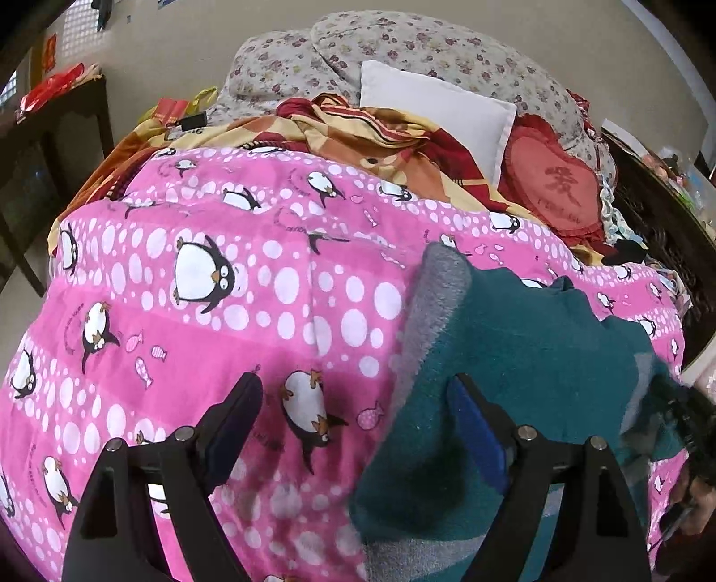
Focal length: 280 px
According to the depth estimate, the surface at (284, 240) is 7.1 inches from the camera.
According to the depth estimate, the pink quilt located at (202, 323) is 6.5 inches from the camera.
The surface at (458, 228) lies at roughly 14.3 inches from the camera.
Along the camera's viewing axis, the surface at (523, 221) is 14.3 inches out.
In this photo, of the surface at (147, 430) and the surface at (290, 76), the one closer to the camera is the surface at (147, 430).
